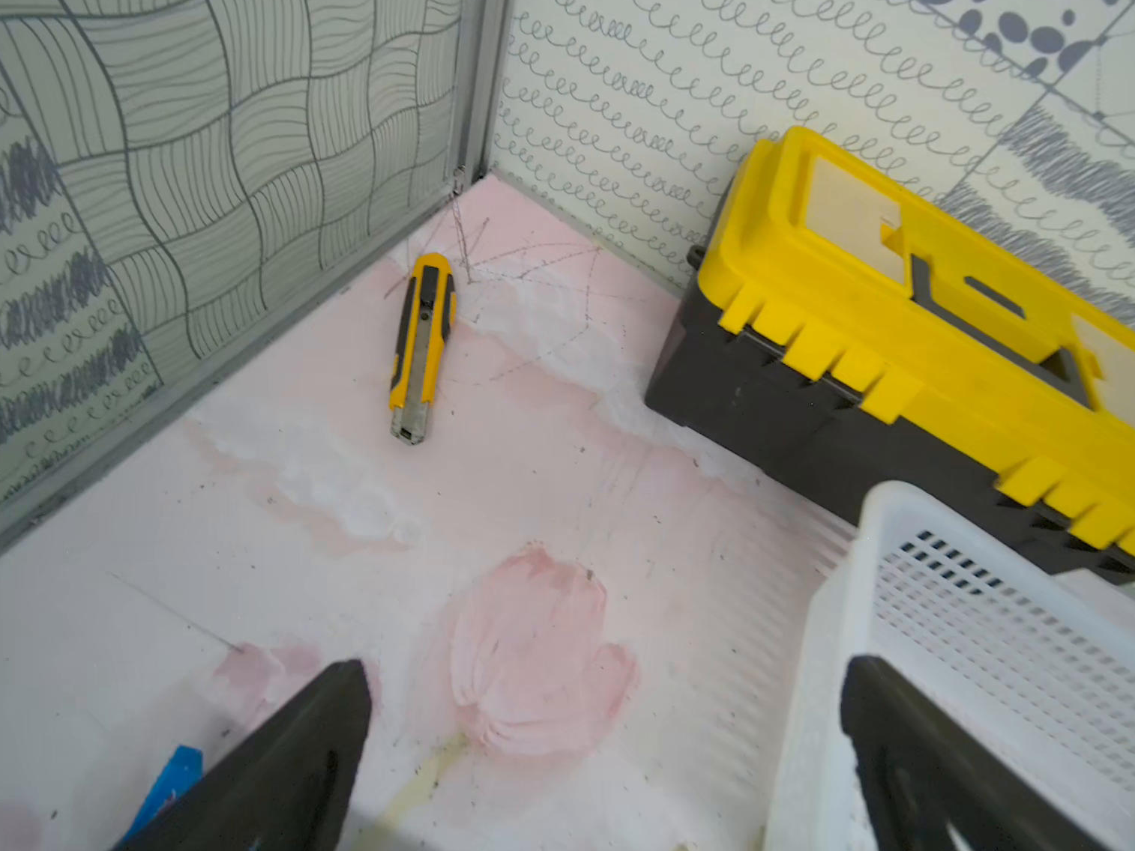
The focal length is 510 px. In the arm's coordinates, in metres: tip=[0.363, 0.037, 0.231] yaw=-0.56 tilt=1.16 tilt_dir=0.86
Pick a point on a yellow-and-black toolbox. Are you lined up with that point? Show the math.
Yellow-and-black toolbox: pixel (947, 316)
Going straight down, the gripper lands at: (470, 777)
Gap right in the picture ≈ 0.216 m
Gap up in the picture ≈ 0.199 m
Picture right, in the arm's axes = (cos(yaw), sin(yaw)) = (cos(-0.56), sin(-0.56)) = (0.847, -0.531)
Picture up, in the arm's axes = (-sin(yaw), cos(yaw)) = (0.531, 0.847)
Move = gap right · picture right + gap up · picture up = 0.216 · (0.847, -0.531) + 0.199 · (0.531, 0.847) = (0.289, 0.054) m
New position = tip + move = (0.363, 0.037) + (0.289, 0.054) = (0.652, 0.091) m
Distance to move = √(0.289² + 0.054²) = 0.294 m
Lined up (within 0.02 m)? 0.294 ≥ 0.02, so no
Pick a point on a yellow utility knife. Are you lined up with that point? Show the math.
Yellow utility knife: pixel (420, 346)
Going straight down, the gripper lands at: (470, 777)
Gap right in the picture ≈ -0.078 m
Gap up in the picture ≈ 0.238 m
Picture right, in the arm's axes = (cos(yaw), sin(yaw)) = (cos(-0.56), sin(-0.56)) = (0.847, -0.531)
Picture up, in the arm's axes = (-sin(yaw), cos(yaw)) = (0.531, 0.847)
Move = gap right · picture right + gap up · picture up = -0.078 · (0.847, -0.531) + 0.238 · (0.531, 0.847) = (0.060, 0.243) m
New position = tip + move = (0.363, 0.037) + (0.060, 0.243) = (0.423, 0.280) m
Distance to move = √(0.060² + 0.243²) = 0.250 m
Lined up (within 0.02 m)? 0.250 ≥ 0.02, so no
